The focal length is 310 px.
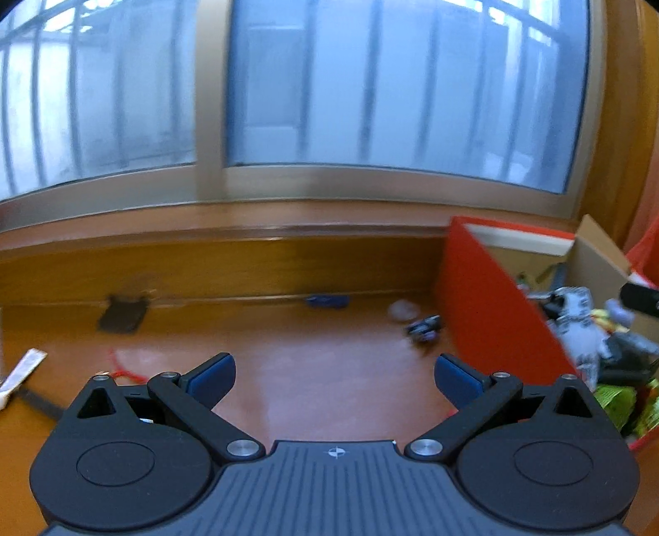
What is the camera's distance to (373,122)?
54.2 centimetres

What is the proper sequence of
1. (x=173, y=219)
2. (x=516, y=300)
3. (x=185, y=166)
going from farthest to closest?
(x=185, y=166), (x=173, y=219), (x=516, y=300)

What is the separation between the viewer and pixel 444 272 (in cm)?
39.1

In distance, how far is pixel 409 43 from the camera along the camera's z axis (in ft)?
1.508

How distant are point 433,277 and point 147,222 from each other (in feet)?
1.289

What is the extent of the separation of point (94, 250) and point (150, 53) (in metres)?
0.371

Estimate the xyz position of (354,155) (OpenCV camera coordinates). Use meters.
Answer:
(0.047, -0.213, 0.571)

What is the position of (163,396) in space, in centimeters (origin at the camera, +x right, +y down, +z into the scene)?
(-4.8, 3.6, 7.6)

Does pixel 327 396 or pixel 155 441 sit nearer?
pixel 155 441

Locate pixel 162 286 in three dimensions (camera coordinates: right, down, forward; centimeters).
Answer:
(-21.1, 2.2, 35.7)

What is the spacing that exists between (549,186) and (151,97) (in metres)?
0.820

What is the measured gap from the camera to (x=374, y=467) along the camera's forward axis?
52mm

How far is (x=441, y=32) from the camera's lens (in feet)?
1.464

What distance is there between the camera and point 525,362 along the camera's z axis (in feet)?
0.691

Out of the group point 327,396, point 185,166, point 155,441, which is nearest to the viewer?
point 155,441

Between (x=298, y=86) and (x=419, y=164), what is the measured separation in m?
0.284

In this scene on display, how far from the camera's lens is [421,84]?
1.676ft

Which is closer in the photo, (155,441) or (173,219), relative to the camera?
(155,441)

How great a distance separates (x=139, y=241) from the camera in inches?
12.85

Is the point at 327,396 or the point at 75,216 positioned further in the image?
the point at 75,216

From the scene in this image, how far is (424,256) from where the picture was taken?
399mm

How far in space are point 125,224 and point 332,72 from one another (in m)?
0.417

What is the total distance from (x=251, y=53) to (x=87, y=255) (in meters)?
0.382
